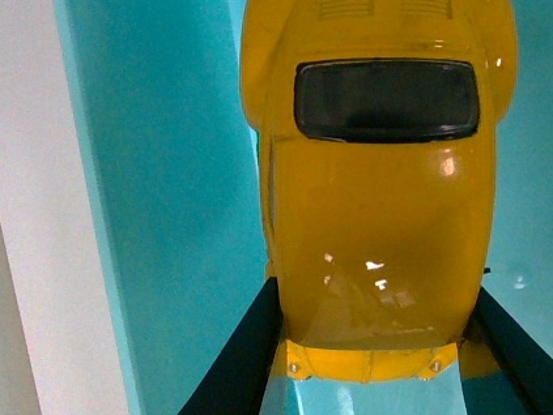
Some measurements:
The z-distance from the camera to the point at (x=337, y=161) is 76 mm.
From the camera, the point at (x=181, y=64) is more distant than the point at (x=413, y=217) by 123 mm.
The point at (x=438, y=239) lies at roughly 78 mm from the camera.
Going straight from the point at (x=181, y=64) to the point at (x=413, y=217) covers 147 mm.
Looking through the camera, the point at (x=221, y=26) is about 227 mm away.
Looking through the camera, the point at (x=340, y=367) is about 95 mm away.
distance from the point at (x=340, y=367) to the point at (x=438, y=239) is roughly 32 mm
